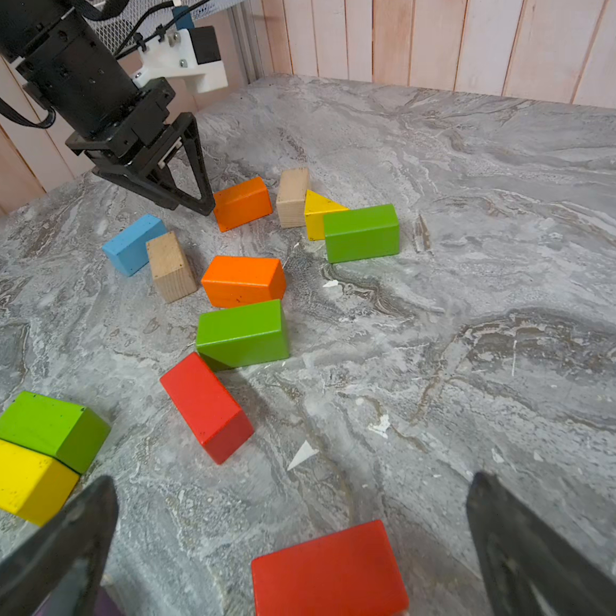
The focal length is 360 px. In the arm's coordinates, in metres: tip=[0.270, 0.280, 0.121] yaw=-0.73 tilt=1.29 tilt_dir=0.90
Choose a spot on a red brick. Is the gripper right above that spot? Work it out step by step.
Red brick: at (330, 569)
Where the gripper would land: (333, 569)
Error right in the picture ~ -0.001 m
Error up in the picture ~ 0.000 m
Picture right, in the arm's axes = (cos(yaw), sin(yaw)) = (cos(-0.73), sin(-0.73)) = (0.745, -0.667)
Picture up, in the arm's axes = (-sin(yaw), cos(yaw)) = (0.667, 0.745)
Move = error right * picture right + error up * picture up = -0.001 * (0.745, -0.667) + 0.000 * (0.667, 0.745) = (-0.001, 0.001) m
Goal = tip + move = (0.270, 0.280) + (-0.001, 0.001) = (0.269, 0.281) m
Distance to move = sqrt((-0.001)**2 + 0.001**2) = 0.001 m
Lined up (within 0.02 m)? 0.001 < 0.02, so yes
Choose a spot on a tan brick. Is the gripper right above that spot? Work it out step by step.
Tan brick: at (170, 265)
Where the gripper would land: (333, 569)
Error right in the picture ~ -0.125 m
Error up in the picture ~ 0.205 m
Picture right, in the arm's axes = (cos(yaw), sin(yaw)) = (cos(-0.73), sin(-0.73)) = (0.745, -0.667)
Picture up, in the arm's axes = (-sin(yaw), cos(yaw)) = (0.667, 0.745)
Move = error right * picture right + error up * picture up = -0.125 * (0.745, -0.667) + 0.205 * (0.667, 0.745) = (0.044, 0.236) m
Goal = tip + move = (0.270, 0.280) + (0.044, 0.236) = (0.314, 0.516) m
Distance to move = sqrt(0.044**2 + 0.236**2) = 0.240 m
Lined up (within 0.02 m)? 0.240 >= 0.02, so no
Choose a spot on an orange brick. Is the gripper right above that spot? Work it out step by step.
Orange brick: at (242, 201)
Where the gripper would land: (333, 569)
Error right in the picture ~ -0.072 m
Error up in the picture ~ 0.291 m
Picture right, in the arm's axes = (cos(yaw), sin(yaw)) = (cos(-0.73), sin(-0.73)) = (0.745, -0.667)
Picture up, in the arm's axes = (-sin(yaw), cos(yaw)) = (0.667, 0.745)
Move = error right * picture right + error up * picture up = -0.072 * (0.745, -0.667) + 0.291 * (0.667, 0.745) = (0.140, 0.265) m
Goal = tip + move = (0.270, 0.280) + (0.140, 0.265) = (0.410, 0.545) m
Distance to move = sqrt(0.140**2 + 0.265**2) = 0.300 m
Lined up (within 0.02 m)? 0.300 >= 0.02, so no
